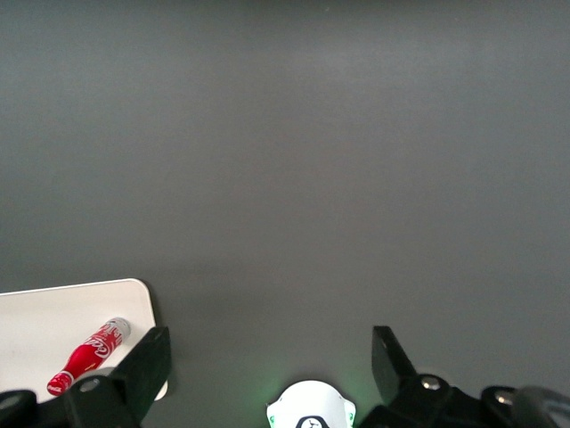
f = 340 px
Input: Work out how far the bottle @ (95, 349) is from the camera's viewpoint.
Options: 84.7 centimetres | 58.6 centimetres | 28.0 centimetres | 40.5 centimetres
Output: 58.6 centimetres
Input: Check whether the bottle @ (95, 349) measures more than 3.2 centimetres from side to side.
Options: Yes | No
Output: Yes
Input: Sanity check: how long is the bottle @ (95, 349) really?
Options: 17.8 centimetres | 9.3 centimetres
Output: 17.8 centimetres
